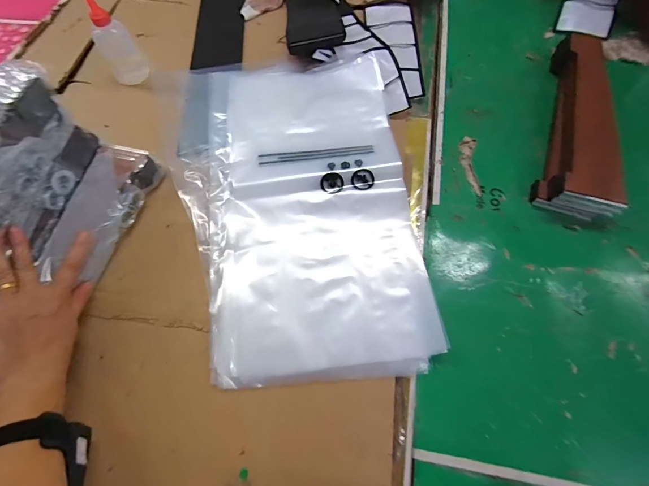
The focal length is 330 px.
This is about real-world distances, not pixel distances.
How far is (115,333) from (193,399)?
138mm

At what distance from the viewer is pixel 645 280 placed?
0.419 m

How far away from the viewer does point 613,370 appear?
38.7cm

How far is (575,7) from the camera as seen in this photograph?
0.598 metres

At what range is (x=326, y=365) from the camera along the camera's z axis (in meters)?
0.404

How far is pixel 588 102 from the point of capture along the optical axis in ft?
1.574

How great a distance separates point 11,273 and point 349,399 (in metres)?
0.416

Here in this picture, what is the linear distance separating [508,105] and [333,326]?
47.9 cm

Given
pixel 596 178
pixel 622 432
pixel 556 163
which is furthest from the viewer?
pixel 556 163

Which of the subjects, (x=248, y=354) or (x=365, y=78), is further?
(x=365, y=78)

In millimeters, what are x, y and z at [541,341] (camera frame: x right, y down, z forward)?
(268, 122, 410)

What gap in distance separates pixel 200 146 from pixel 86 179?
0.166m

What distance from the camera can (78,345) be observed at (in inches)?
16.67

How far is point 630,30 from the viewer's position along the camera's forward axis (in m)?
0.585

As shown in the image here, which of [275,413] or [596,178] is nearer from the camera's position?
[275,413]

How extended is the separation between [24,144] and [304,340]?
401mm

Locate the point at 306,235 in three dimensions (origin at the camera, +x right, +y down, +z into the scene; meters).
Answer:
(-0.026, -0.011, 0.464)

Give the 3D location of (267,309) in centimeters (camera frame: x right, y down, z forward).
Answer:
(-7.3, 8.6, 42.6)

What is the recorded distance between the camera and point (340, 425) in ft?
1.258

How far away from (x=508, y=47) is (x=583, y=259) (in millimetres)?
410

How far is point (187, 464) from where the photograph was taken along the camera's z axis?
0.370 meters

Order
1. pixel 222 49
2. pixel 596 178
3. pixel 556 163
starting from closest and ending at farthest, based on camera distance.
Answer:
pixel 596 178 < pixel 556 163 < pixel 222 49

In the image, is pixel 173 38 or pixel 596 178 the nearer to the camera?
pixel 596 178
